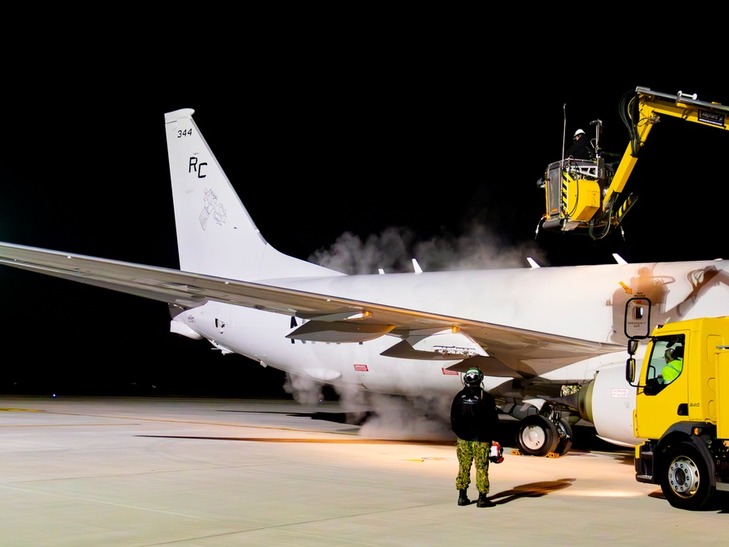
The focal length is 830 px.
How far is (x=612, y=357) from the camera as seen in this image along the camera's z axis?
14.0 meters

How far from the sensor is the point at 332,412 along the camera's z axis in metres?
27.4

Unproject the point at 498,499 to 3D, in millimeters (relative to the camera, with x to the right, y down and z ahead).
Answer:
(1477, 2502, 9186)

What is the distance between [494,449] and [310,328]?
6735 millimetres

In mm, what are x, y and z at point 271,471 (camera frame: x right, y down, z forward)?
(-1277, 2699, 11368)

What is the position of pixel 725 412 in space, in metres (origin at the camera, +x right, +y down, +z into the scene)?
(3.61, 1.39, 8.29)

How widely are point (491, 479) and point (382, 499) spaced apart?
2.38 m

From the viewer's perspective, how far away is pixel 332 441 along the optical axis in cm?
1624

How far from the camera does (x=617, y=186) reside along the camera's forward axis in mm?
12312

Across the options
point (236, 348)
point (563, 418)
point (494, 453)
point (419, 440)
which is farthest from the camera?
point (236, 348)

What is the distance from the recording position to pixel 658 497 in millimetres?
9525

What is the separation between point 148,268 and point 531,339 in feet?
20.9

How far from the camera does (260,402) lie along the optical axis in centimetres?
3478

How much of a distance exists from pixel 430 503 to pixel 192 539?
2.94m

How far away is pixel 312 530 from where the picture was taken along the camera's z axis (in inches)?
284

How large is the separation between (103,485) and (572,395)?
24.6ft

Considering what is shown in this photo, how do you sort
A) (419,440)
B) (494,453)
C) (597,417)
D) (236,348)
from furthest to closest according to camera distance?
(236,348), (419,440), (597,417), (494,453)

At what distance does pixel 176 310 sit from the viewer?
21265mm

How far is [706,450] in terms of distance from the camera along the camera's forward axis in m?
8.34

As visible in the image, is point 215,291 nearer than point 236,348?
Yes

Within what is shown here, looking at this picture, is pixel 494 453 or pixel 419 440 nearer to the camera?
pixel 494 453

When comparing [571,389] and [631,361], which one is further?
[571,389]

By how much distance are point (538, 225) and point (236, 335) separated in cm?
953
